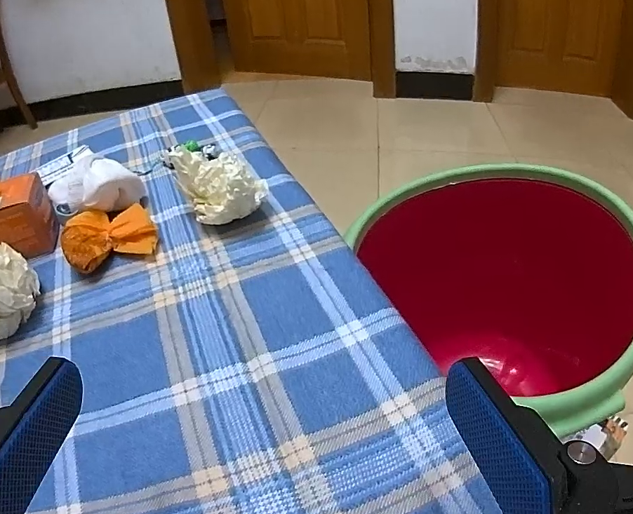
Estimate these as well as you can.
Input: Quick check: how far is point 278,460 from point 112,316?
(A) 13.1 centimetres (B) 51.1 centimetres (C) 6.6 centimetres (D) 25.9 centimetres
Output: A
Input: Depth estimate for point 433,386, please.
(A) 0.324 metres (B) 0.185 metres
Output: B
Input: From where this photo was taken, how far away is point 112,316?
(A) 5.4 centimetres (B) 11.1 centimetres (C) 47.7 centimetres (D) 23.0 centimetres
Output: D
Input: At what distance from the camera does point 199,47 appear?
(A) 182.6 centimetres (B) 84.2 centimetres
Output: A
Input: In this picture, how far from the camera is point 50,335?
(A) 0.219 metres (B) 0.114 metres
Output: A
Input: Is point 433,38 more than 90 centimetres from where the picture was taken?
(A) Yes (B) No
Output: A
